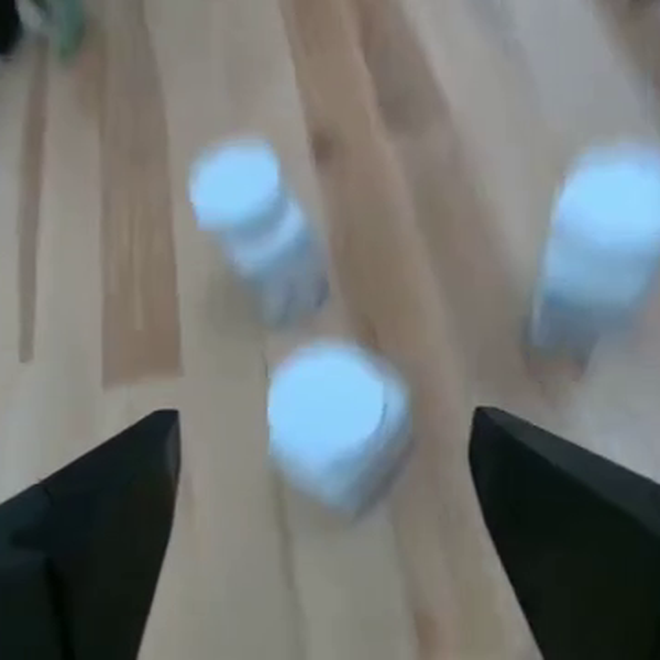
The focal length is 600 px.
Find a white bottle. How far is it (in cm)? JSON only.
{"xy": [248, 209], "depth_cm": 23.5}
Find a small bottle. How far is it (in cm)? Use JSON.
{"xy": [336, 411], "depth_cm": 19.2}
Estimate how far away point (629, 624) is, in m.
0.07
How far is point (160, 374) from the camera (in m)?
0.31
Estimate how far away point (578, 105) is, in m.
0.31
